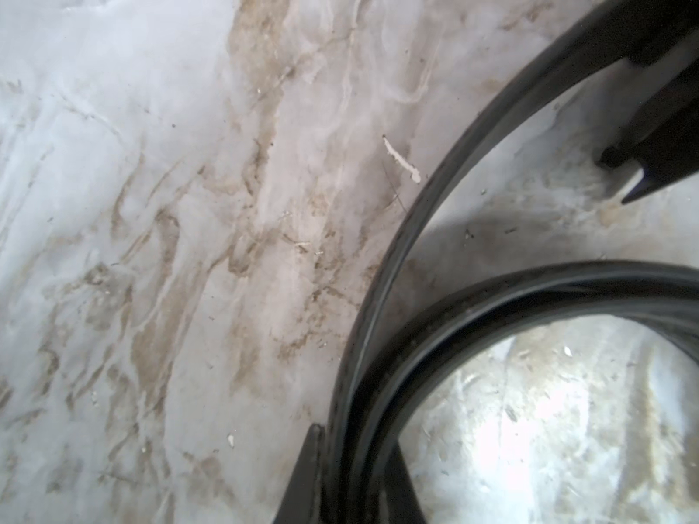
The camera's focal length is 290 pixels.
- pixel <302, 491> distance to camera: 65mm.
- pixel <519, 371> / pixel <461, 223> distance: 46mm.
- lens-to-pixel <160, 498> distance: 101mm.
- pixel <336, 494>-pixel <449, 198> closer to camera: Pixel <336, 494>.
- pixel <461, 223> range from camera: 97mm.
